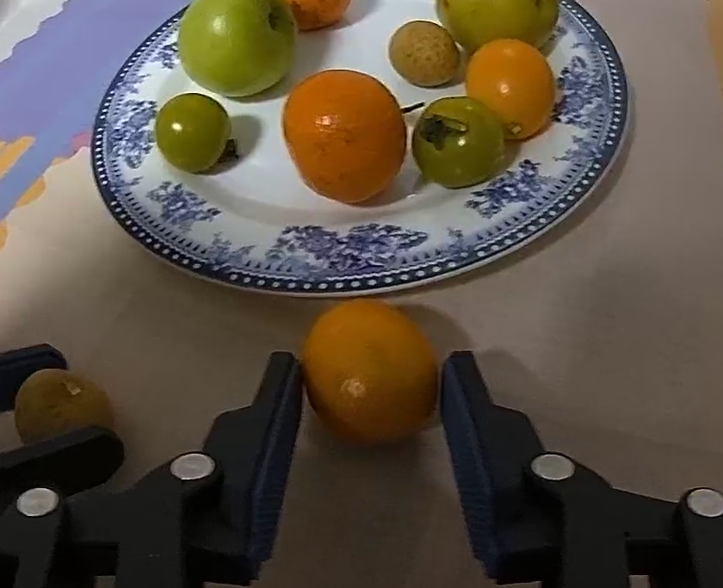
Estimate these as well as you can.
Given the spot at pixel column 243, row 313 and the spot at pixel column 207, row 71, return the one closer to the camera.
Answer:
The spot at pixel column 243, row 313 is closer to the camera.
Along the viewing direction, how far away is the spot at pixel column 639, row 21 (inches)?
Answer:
Around 7.9 inches.
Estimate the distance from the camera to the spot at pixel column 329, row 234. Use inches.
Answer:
It's 6.0 inches away.
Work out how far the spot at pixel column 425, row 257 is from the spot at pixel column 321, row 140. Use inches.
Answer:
1.7 inches or so.
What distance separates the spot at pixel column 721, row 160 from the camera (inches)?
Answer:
Roughly 6.3 inches from the viewpoint.
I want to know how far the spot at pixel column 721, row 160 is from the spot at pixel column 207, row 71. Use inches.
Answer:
My estimate is 7.8 inches.
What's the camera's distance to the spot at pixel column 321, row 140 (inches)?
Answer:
Approximately 5.6 inches.
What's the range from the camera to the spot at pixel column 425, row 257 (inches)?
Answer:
5.5 inches, roughly.
